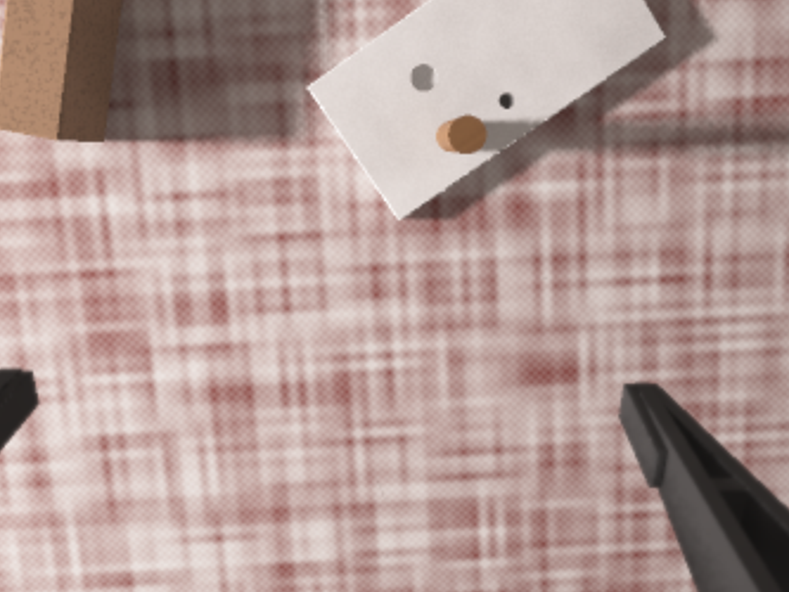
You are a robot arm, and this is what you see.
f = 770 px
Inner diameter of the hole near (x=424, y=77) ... 0.8 cm
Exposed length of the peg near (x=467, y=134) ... 5.0 cm
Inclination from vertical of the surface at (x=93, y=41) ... 0°
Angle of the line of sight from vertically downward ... 11°
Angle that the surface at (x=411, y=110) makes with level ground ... 0°
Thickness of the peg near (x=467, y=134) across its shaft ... 0.9 cm
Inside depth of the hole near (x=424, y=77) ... 0.3 cm
